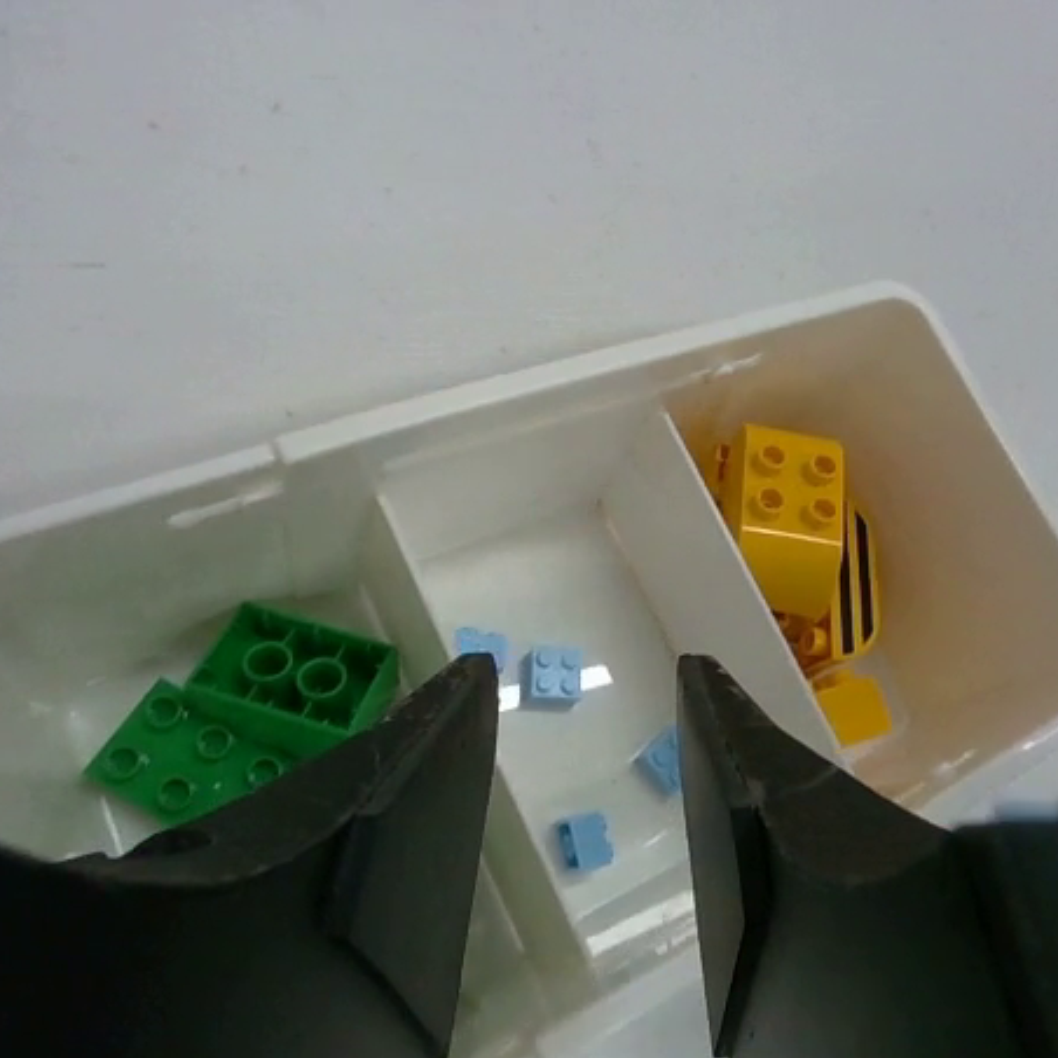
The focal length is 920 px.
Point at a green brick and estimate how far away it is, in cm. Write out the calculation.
Location: (174, 759)
Edge pixels: (155, 816), (217, 722)
Size in the image = √((217 − 155)² + (816 − 722)²) = 113 px
Physical size ≈ 2.8 cm
Depth = focal length × physical size ÷ size in the image = 920 × 2.8 ÷ 113 = 22.8 cm
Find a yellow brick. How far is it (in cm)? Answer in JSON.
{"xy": [782, 478], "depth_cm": 27.9}
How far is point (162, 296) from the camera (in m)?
0.303
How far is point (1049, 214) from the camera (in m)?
0.481
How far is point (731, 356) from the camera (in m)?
0.265
